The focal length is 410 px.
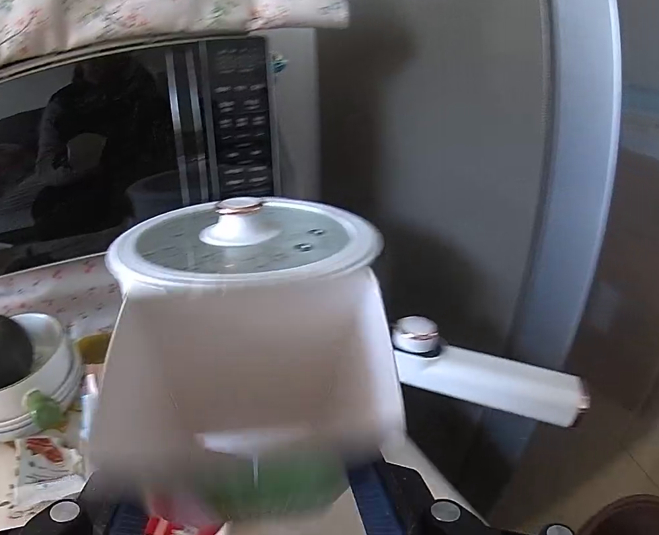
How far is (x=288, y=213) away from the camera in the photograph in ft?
1.367

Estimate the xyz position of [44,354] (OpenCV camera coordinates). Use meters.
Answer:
(-0.310, 0.087, 0.360)

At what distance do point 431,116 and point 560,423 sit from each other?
36.6 cm

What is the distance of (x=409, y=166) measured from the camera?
54.3cm

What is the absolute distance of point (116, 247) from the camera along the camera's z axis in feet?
1.067

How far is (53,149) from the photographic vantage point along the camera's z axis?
0.381 metres

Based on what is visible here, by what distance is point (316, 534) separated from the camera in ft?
0.886

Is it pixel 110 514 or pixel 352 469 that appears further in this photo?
pixel 352 469

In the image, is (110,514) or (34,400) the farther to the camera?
(34,400)

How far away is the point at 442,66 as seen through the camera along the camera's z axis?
1.410 feet

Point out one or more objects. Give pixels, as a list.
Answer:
- white pot (250,325)

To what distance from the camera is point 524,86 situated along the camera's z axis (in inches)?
12.93

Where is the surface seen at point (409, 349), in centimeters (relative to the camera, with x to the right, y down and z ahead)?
(6.7, 6.6, 32.8)

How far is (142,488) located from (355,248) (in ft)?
0.879

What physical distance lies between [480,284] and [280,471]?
396 millimetres

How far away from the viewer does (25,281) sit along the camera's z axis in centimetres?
44.8

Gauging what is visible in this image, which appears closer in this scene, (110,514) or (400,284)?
(110,514)

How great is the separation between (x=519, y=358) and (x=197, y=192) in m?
0.408
